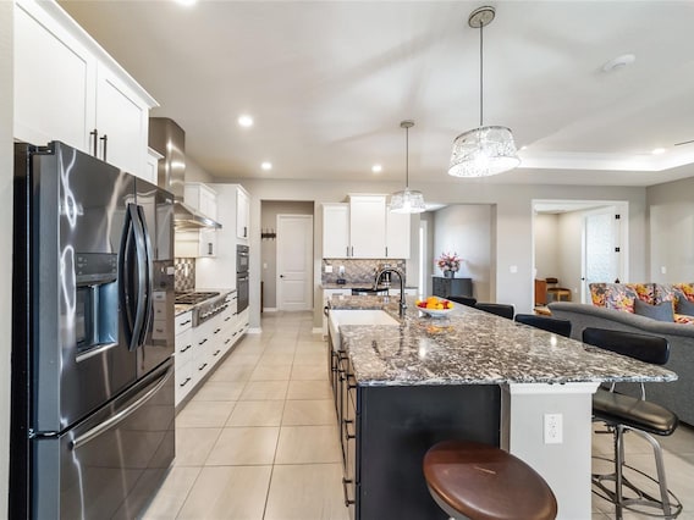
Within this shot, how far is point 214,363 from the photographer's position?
11.0 ft

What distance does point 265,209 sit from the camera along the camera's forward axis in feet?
24.1

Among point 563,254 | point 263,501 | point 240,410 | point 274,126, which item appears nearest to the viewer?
point 263,501

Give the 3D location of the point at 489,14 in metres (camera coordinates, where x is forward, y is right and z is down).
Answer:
(1.78, 0.80, -1.40)

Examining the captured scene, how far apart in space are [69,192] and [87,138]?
580 mm

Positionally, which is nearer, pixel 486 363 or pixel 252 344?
pixel 486 363

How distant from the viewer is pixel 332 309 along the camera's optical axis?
2657 mm

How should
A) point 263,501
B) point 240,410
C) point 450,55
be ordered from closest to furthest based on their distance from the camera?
point 263,501 < point 450,55 < point 240,410

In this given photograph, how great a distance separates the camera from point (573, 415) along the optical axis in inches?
50.7

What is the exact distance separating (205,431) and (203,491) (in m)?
0.65

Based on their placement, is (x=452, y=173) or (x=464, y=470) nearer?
(x=464, y=470)

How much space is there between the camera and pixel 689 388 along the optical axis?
2429 mm

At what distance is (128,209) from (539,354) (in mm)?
1983

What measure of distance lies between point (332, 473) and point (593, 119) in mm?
4107

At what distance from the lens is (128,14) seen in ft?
5.63

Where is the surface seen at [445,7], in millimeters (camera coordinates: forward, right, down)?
(1752, 548, -1421)

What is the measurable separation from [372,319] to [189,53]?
2317mm

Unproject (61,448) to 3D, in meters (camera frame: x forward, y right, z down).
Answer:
(1.06, -1.04, 0.68)

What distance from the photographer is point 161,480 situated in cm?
177

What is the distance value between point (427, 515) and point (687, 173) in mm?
6591

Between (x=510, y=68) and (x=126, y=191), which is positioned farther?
(x=510, y=68)

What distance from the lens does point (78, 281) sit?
113 centimetres

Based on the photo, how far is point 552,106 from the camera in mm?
2995
